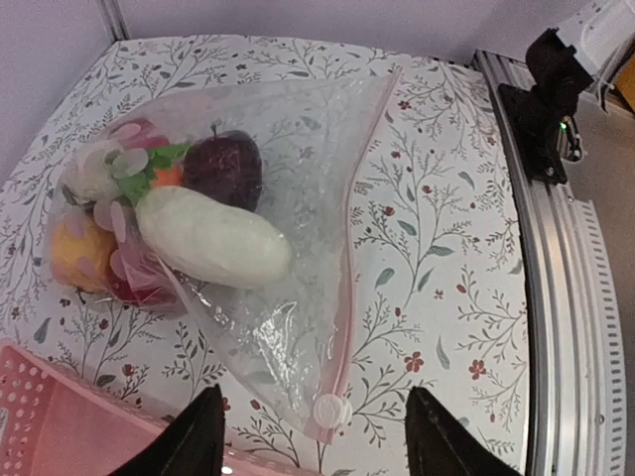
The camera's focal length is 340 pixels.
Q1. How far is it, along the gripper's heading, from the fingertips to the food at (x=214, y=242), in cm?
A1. Roughly 13.3 centimetres.

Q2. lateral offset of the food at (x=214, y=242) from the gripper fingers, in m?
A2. That's 0.067 metres to the left.

